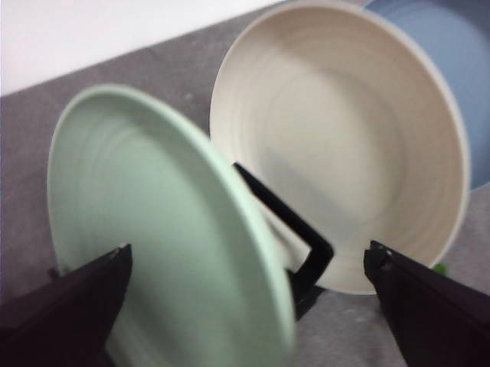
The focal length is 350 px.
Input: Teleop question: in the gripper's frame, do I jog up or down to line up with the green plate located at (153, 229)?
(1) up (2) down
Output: (2)
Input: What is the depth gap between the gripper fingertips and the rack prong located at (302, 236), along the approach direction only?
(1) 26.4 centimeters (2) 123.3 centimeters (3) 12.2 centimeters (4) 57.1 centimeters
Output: (3)
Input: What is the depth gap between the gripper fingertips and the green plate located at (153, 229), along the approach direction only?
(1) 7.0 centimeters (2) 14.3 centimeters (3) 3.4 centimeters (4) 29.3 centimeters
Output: (1)
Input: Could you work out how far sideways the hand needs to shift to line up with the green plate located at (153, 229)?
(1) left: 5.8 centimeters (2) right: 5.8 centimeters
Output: (1)
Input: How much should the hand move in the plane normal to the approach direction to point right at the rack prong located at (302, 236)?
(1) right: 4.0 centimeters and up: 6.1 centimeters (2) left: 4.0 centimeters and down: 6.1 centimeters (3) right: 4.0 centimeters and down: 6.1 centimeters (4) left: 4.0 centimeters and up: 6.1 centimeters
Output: (3)
